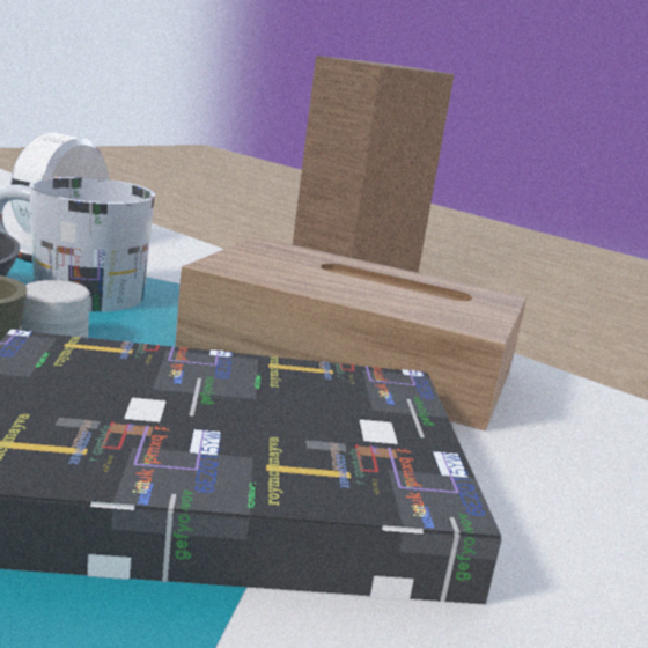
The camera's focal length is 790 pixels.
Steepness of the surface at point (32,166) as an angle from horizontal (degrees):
58
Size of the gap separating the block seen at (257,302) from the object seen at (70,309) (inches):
2.0
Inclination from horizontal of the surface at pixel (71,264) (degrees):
87
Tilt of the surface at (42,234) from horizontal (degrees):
87
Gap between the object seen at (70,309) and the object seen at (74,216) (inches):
1.2
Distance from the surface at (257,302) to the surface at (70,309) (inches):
4.0
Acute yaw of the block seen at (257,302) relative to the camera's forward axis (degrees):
73
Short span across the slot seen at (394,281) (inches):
0.9
